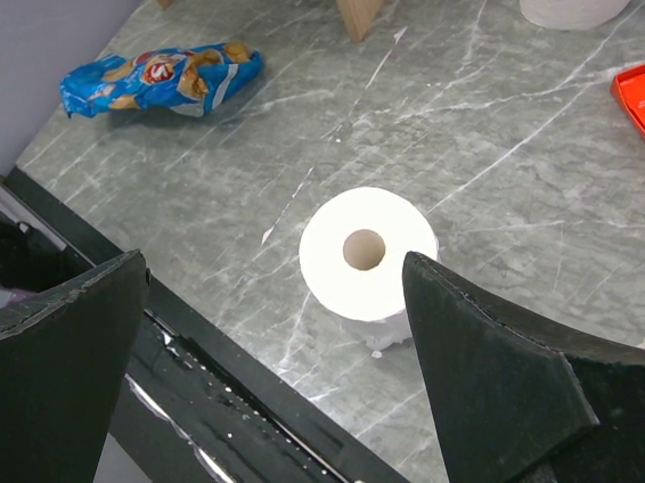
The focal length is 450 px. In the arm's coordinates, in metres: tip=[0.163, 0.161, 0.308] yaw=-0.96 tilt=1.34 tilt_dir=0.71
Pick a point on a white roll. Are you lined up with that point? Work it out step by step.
White roll: pixel (360, 235)
Spot straight below the gripper: (413, 363)
Gap right in the picture ≈ -0.019 m
Gap up in the picture ≈ 0.090 m
Picture right, in the arm's axes = (cos(yaw), sin(yaw)) = (cos(-0.96), sin(-0.96)) = (0.574, -0.819)
Picture up, in the arm's axes = (-sin(yaw), cos(yaw)) = (0.819, 0.574)
Move = gap right × picture right + gap up × picture up = -0.019 × (0.574, -0.819) + 0.090 × (0.819, 0.574) = (0.063, 0.067) m
New position = tip + move = (0.163, 0.161) + (0.063, 0.067) = (0.226, 0.228) m
Length of the move = √(0.063² + 0.067²) = 0.092 m
Lined up (within 0.02 m)? 0.092 ≥ 0.02, so no
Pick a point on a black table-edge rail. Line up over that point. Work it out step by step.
Black table-edge rail: pixel (182, 358)
Spot straight below the gripper: (413, 363)
Gap right in the picture ≈ -0.246 m
Gap up in the picture ≈ 0.013 m
Picture right, in the arm's axes = (cos(yaw), sin(yaw)) = (cos(-0.96), sin(-0.96)) = (0.574, -0.819)
Picture up, in the arm's axes = (-sin(yaw), cos(yaw)) = (0.819, 0.574)
Move = gap right × picture right + gap up × picture up = -0.246 × (0.574, -0.819) + 0.013 × (0.819, 0.574) = (-0.131, 0.209) m
New position = tip + move = (0.163, 0.161) + (-0.131, 0.209) = (0.032, 0.370) m
Length of the move = √((-0.131)² + 0.209²) = 0.247 m
Lined up to begin with (within 0.02 m)? 0.247 ≥ 0.02, so no
